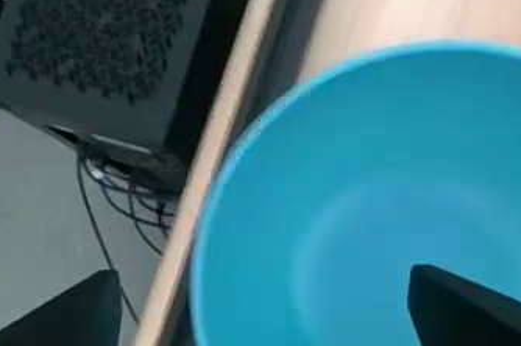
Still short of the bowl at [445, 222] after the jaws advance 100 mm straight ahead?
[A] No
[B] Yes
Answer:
[A] No
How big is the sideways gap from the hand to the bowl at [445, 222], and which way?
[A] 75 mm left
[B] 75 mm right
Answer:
[B] 75 mm right
